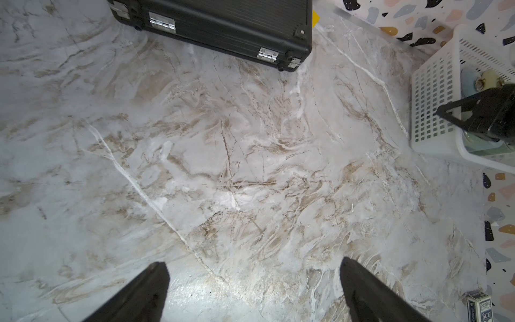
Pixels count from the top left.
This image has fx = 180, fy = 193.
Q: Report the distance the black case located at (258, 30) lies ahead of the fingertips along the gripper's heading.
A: 0.262 m.
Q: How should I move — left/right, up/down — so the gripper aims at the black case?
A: Right 0.005 m, then up 0.136 m.
